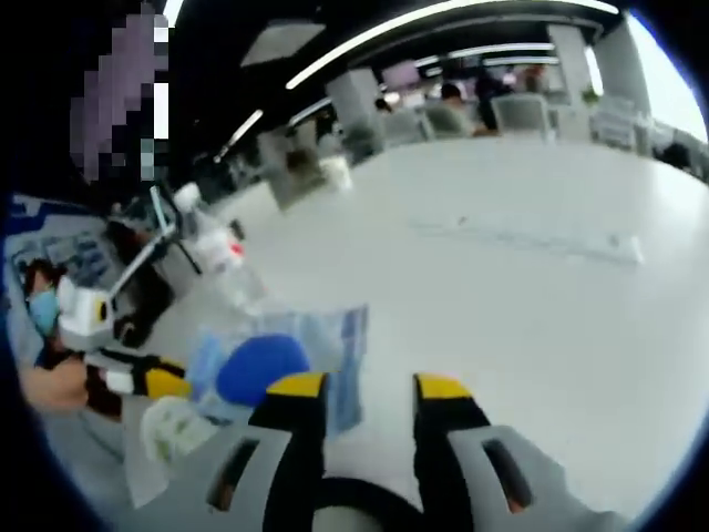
[request] Say the depth of point (415, 255).
[reply] 257 mm.
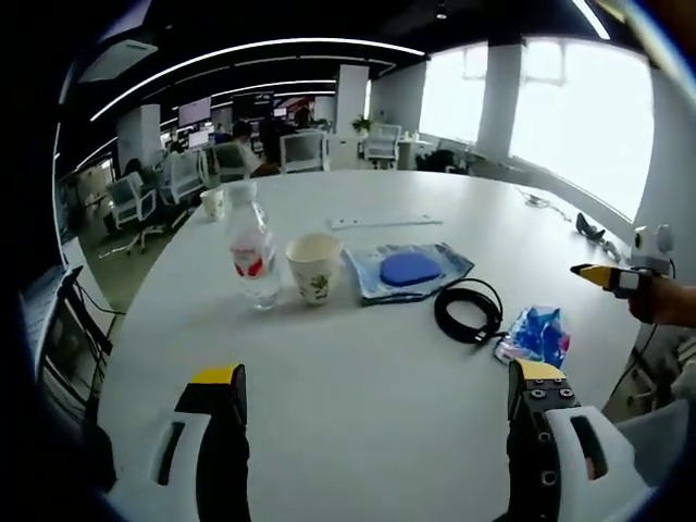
[request] Say the depth of the blue pouch at (408, 266).
[reply] 390 mm.
